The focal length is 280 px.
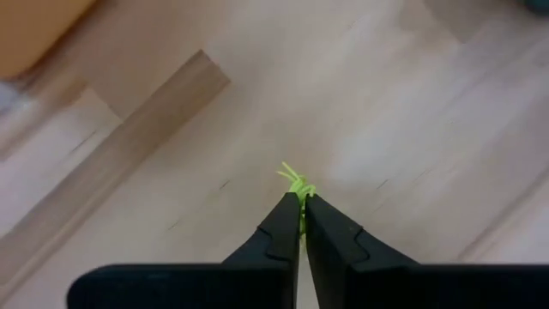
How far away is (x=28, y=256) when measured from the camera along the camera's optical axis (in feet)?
0.440

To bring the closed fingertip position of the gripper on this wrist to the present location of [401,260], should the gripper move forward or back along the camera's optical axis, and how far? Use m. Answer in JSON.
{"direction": "back", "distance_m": 0.050}

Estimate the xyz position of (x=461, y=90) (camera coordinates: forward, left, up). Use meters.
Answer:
(0.137, -0.092, 0.033)

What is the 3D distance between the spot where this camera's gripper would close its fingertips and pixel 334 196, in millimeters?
32

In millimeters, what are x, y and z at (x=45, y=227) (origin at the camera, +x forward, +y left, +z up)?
(134, 113, -35)

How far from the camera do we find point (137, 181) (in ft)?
0.443

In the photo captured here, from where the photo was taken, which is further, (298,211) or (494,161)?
(494,161)

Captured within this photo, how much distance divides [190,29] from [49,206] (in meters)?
0.111

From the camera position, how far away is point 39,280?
0.441ft

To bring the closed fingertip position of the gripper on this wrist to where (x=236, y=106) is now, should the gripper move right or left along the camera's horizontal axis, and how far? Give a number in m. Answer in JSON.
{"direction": "left", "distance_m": 0.030}

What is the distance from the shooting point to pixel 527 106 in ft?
0.449

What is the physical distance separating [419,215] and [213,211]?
102mm

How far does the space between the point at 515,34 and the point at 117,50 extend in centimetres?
19.7

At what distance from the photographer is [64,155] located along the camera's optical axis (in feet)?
0.441

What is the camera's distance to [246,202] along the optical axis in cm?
13.5

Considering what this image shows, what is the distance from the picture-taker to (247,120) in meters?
0.135

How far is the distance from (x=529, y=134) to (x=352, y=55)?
3.82 inches

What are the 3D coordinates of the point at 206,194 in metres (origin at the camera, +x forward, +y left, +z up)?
(0.135, 0.034, -0.018)

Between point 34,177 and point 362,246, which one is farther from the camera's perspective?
point 34,177

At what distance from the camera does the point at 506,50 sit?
5.39 inches

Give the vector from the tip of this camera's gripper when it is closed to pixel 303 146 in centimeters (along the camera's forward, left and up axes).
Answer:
(2.6, -0.3, 2.4)

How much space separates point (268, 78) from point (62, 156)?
0.353 feet

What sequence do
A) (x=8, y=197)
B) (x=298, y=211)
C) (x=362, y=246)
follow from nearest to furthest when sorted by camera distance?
(x=362, y=246) → (x=298, y=211) → (x=8, y=197)

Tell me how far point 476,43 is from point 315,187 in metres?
0.108

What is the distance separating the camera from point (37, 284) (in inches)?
5.29

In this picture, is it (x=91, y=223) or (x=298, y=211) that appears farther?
(x=91, y=223)

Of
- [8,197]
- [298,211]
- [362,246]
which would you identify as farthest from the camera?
[8,197]
